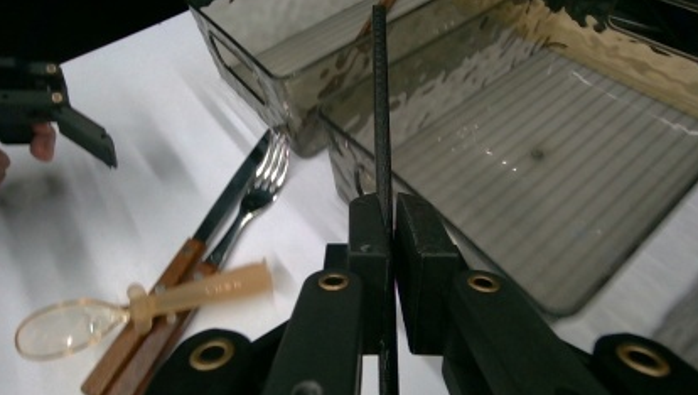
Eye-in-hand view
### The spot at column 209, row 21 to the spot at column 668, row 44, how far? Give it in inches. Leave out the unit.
13.3

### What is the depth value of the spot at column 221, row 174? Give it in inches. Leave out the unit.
11.1

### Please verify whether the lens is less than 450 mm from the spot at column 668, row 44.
Yep.

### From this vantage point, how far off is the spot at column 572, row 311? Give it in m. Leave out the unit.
0.129

